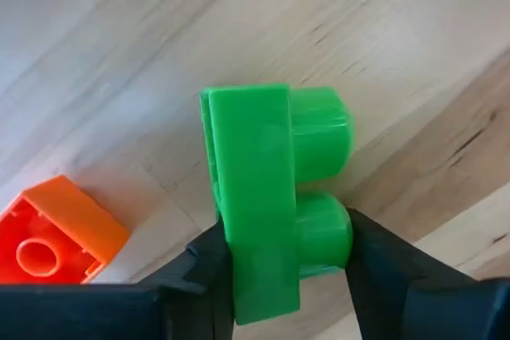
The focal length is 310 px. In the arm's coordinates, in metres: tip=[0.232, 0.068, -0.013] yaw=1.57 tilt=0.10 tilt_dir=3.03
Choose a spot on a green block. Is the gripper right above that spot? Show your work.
Green block: pixel (266, 199)
Where the gripper would land: (292, 226)
Offset right in the image ≈ -0.009 m
Offset up in the image ≈ 0.019 m
Image right, in the arm's axes = (cos(yaw), sin(yaw)) = (cos(1.57), sin(1.57)) = (0.001, 1.000)
Image up, in the arm's axes = (-sin(yaw), cos(yaw)) = (-1.000, 0.001)
Move = offset right × image right + offset up × image up = -0.009 × (0.001, 1.000) + 0.019 × (-1.000, 0.001) = (-0.019, -0.009) m
Target = tip + move = (0.232, 0.068) + (-0.019, -0.009) = (0.213, 0.059) m
Length of the move = √((-0.019)² + (-0.009)²) = 0.021 m
Lined up (within 0.02 m)? 0.021 ≥ 0.02, so no
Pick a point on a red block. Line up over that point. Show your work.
Red block: pixel (40, 237)
Where the gripper would land: (292, 226)
Offset right in the image ≈ -0.078 m
Offset up in the image ≈ 0.004 m
Image right, in the arm's axes = (cos(yaw), sin(yaw)) = (cos(1.57), sin(1.57)) = (0.001, 1.000)
Image up, in the arm's axes = (-sin(yaw), cos(yaw)) = (-1.000, 0.001)
Move = offset right × image right + offset up × image up = -0.078 × (0.001, 1.000) + 0.004 × (-1.000, 0.001) = (-0.004, -0.078) m
Target = tip + move = (0.232, 0.068) + (-0.004, -0.078) = (0.228, -0.010) m
Length of the move = √((-0.004)² + (-0.078)²) = 0.078 m
Already lined up (within 0.02 m)? 0.078 ≥ 0.02, so no
